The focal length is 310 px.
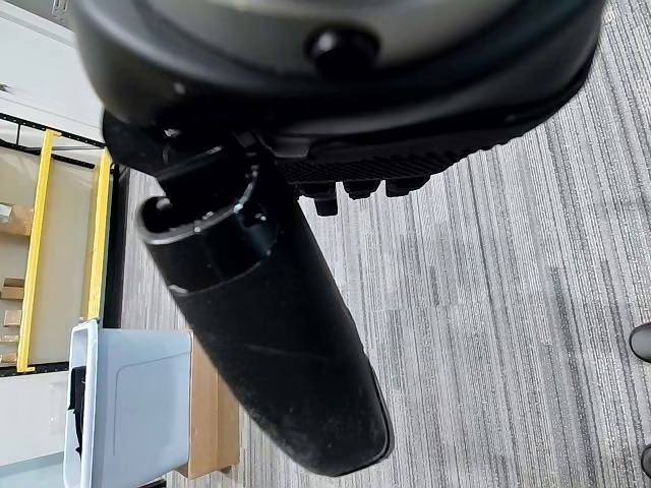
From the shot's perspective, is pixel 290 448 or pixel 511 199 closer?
pixel 290 448

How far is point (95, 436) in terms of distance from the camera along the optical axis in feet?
2.578

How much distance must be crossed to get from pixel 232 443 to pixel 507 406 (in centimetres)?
90.9

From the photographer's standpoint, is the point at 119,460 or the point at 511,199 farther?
the point at 119,460

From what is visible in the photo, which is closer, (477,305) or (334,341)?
(334,341)

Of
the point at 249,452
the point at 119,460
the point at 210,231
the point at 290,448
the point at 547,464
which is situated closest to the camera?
the point at 210,231

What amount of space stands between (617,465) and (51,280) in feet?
8.800

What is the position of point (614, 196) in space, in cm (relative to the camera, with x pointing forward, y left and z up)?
(47.4, -45.9, 9.1)

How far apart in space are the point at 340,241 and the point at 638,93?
0.621m

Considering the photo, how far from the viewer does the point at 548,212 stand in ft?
1.733

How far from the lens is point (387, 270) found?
0.723 meters

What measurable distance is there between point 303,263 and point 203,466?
3.969 ft

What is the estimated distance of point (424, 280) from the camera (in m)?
0.660

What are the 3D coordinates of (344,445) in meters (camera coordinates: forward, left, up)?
(0.073, -0.005, -0.046)

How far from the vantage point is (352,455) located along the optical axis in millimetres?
74

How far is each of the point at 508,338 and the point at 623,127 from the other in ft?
1.274

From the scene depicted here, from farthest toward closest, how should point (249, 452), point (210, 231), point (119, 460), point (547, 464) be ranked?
point (249, 452) > point (119, 460) > point (547, 464) > point (210, 231)

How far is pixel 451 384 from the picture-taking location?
23.64 inches

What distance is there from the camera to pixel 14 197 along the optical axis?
195.1 centimetres

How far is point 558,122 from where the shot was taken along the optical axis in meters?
0.533

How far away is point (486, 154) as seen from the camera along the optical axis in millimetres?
606

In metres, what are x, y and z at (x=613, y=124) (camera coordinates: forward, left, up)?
(0.483, -0.468, 0.209)

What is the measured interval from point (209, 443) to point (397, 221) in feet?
3.079
